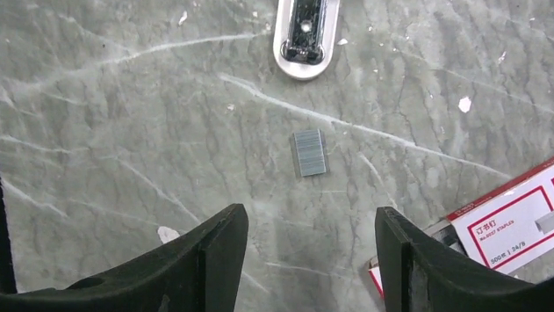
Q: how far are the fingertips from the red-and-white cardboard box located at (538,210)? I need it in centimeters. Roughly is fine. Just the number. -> 12
